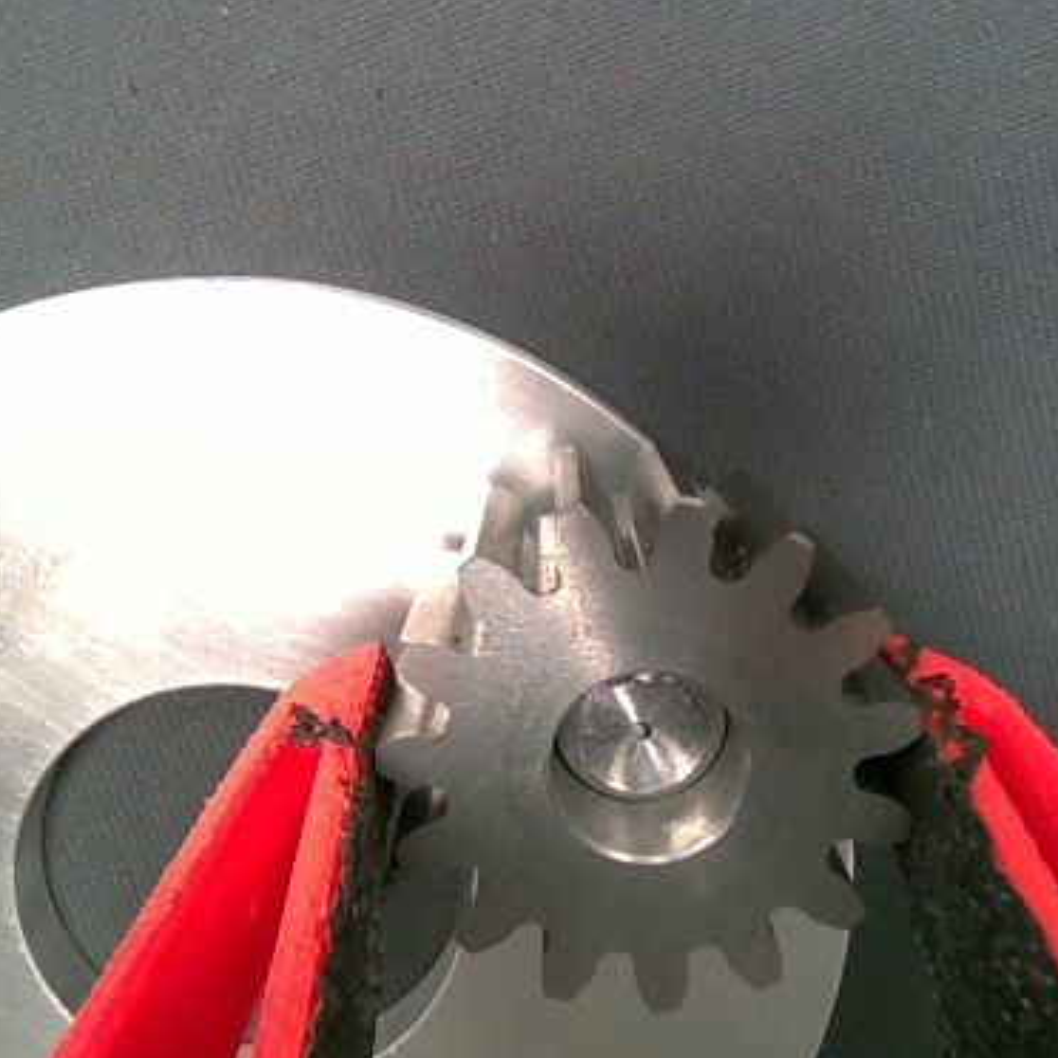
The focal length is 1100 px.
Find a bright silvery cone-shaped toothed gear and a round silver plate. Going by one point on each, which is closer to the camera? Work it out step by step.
Bright silvery cone-shaped toothed gear: pixel (627, 732), depth ~ 8.7 cm
Round silver plate: pixel (129, 493), depth ~ 11.3 cm
Comparison: 8.7 < 11.3
Closer to the camera: bright silvery cone-shaped toothed gear
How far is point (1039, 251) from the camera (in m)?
0.120
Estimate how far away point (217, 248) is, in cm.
11.7
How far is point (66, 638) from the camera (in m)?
0.117
